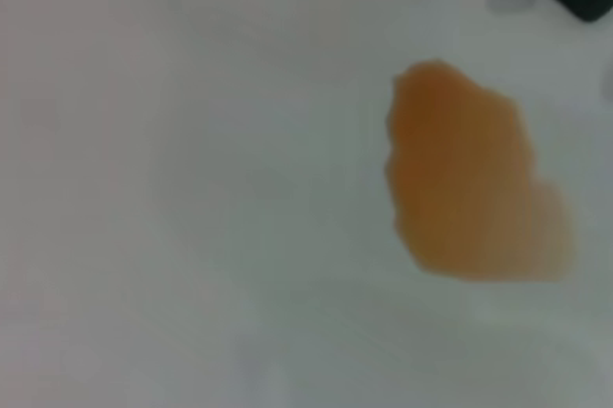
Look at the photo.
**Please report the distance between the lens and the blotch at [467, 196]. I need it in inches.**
About 13.4 in

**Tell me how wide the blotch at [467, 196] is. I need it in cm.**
About 5.5 cm

